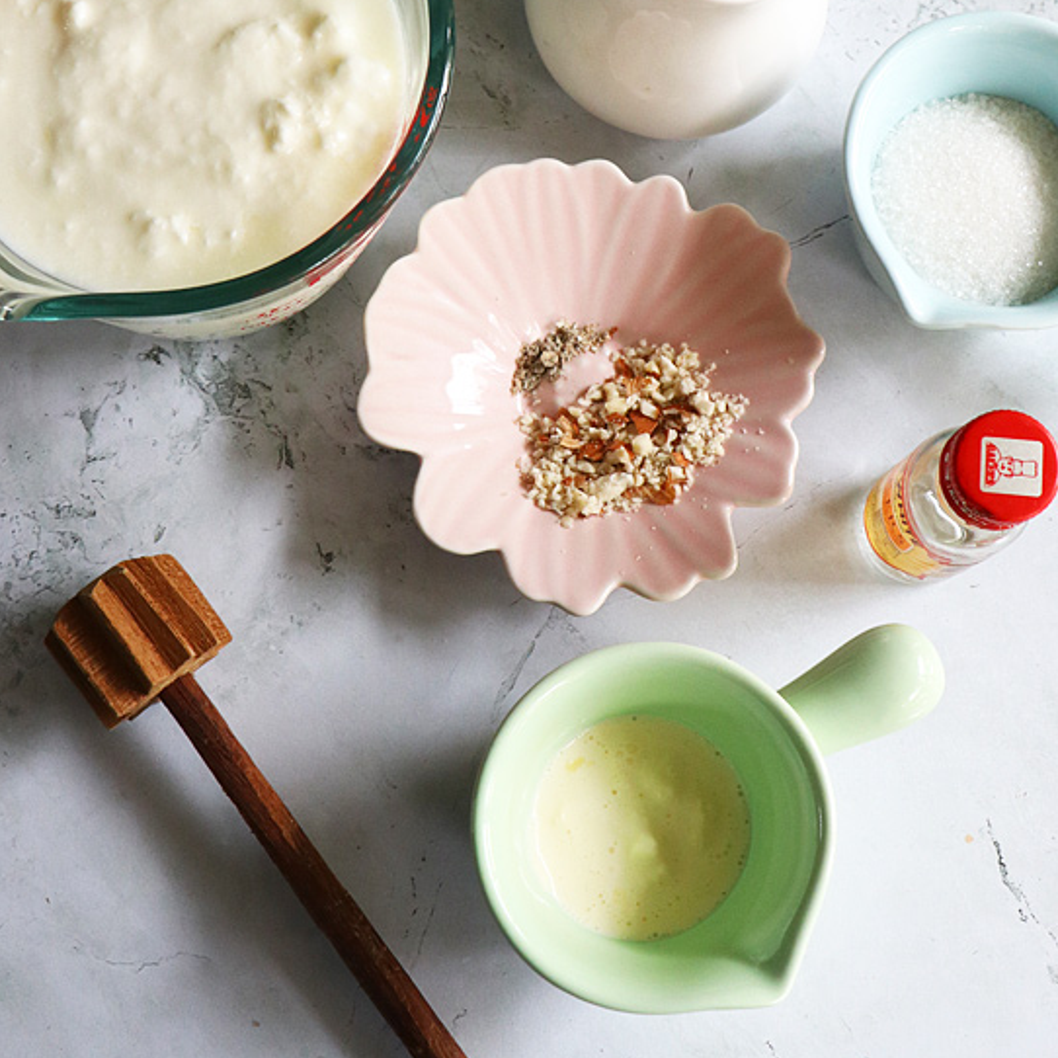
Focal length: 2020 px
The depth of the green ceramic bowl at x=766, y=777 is 47 centimeters.
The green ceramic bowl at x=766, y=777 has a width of 8 centimeters.
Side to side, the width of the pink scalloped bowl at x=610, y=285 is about 10 centimeters.
